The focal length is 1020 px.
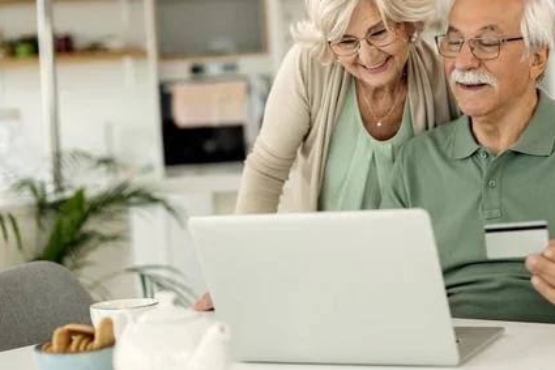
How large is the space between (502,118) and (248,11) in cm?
505

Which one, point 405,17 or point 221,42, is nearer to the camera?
point 405,17

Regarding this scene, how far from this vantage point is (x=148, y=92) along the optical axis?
7184 millimetres

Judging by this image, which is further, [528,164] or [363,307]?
[528,164]

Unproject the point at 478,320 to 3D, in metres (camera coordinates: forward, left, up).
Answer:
(1.75, -0.35, -0.23)

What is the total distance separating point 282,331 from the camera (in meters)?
1.44

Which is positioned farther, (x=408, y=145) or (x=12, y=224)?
(x=12, y=224)

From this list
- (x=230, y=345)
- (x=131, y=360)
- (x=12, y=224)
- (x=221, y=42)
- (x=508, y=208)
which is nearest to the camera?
(x=131, y=360)

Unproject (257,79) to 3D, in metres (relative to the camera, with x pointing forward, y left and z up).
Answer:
(6.84, 0.13, 0.71)

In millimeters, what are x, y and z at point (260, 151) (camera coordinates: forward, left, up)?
(2351, 39, 78)

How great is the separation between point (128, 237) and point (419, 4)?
2.01m

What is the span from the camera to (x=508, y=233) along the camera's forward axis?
1.34 meters

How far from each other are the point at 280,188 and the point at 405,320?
42.1 inches

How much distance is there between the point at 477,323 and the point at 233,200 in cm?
230

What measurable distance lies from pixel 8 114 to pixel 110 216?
1.73 feet

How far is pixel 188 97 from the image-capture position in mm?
6719

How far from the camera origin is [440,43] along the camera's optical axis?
2018mm

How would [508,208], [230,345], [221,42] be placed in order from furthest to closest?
[221,42]
[508,208]
[230,345]

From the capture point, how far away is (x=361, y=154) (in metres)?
2.24

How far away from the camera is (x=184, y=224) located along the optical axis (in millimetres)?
4000

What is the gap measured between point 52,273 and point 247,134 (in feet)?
15.9

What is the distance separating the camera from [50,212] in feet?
11.6

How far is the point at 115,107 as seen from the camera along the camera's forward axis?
23.6 ft
